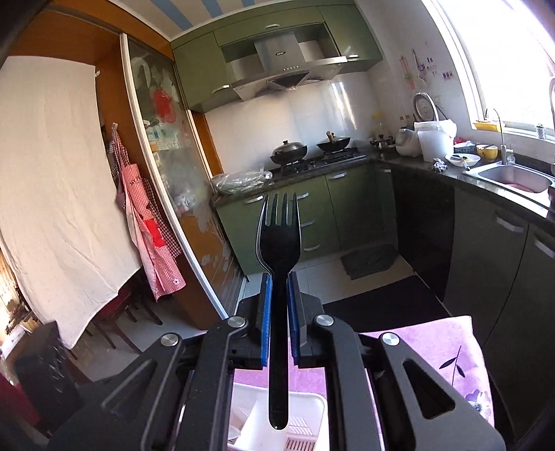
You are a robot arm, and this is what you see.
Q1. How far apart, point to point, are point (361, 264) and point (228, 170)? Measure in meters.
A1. 1.504

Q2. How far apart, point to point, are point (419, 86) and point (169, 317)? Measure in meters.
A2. 2.895

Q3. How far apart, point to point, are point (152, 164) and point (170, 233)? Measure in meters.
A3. 0.397

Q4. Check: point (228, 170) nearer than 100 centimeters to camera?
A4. no

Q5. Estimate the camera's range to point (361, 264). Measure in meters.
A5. 1.600

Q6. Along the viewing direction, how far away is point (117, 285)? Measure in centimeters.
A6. 84.2

